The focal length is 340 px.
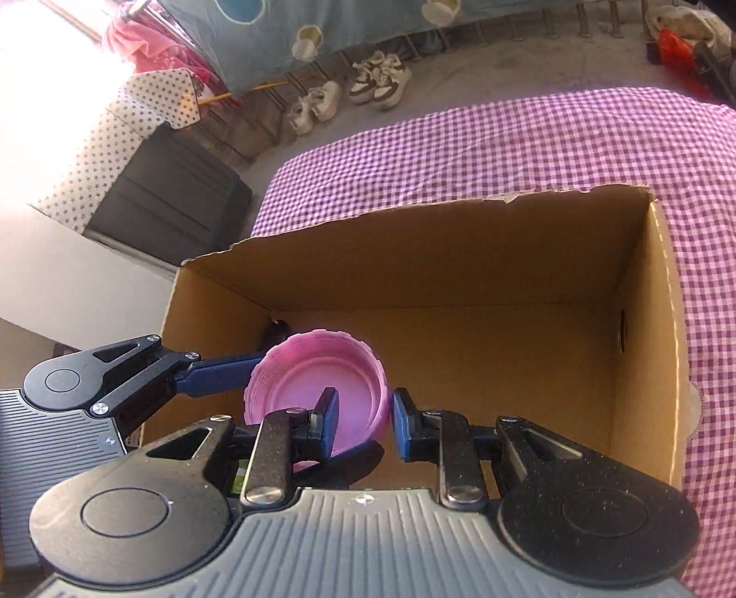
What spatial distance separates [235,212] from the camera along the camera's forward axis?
1164 mm

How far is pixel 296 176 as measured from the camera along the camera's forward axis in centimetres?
39.4

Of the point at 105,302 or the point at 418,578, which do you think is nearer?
the point at 418,578

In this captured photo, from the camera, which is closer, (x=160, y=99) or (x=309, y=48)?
(x=160, y=99)

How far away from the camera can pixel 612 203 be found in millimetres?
107

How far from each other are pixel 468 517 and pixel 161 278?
3.313ft

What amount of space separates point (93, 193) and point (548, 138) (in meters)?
1.01

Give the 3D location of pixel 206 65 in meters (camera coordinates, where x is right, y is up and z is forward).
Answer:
(-0.720, 1.119, 1.129)

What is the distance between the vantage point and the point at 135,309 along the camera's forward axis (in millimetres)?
781

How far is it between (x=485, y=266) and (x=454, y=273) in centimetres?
2.0

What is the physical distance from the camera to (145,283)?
808 millimetres

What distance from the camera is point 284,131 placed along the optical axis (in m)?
1.36

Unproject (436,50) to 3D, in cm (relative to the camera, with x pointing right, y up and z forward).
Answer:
(27.4, 102.3, 103.1)

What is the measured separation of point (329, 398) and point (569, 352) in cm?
15.7

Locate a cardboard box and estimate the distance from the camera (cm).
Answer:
(460,258), 17.8 cm

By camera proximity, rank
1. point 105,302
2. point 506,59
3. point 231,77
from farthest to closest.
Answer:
point 231,77 → point 506,59 → point 105,302

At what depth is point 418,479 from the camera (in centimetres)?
20.8

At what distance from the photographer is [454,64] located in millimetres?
988
